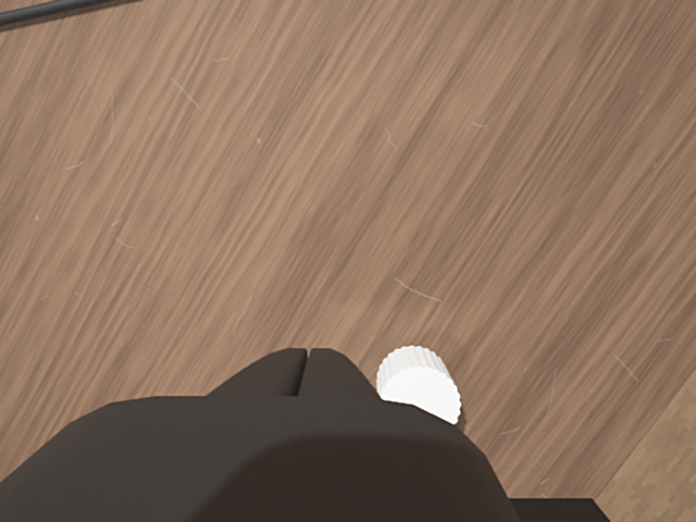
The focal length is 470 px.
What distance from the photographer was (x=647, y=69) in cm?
16.4

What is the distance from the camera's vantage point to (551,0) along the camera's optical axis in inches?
6.37

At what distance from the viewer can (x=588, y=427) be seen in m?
0.18

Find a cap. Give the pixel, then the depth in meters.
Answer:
[419,382], 0.158 meters

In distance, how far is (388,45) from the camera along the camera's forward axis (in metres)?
0.17

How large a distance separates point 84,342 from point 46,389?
0.086 ft

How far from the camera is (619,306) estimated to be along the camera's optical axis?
176 mm

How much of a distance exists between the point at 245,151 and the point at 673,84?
0.508ft

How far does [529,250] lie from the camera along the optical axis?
174 millimetres

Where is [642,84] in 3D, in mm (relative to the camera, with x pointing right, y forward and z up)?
(104, 165, 63)

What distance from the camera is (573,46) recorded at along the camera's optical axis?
164mm

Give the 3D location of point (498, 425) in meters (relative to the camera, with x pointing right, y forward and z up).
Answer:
(0.059, 0.183, -0.065)

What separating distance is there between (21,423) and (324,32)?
19.4cm

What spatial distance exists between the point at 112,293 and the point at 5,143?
0.07 metres

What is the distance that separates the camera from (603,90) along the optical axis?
0.17m
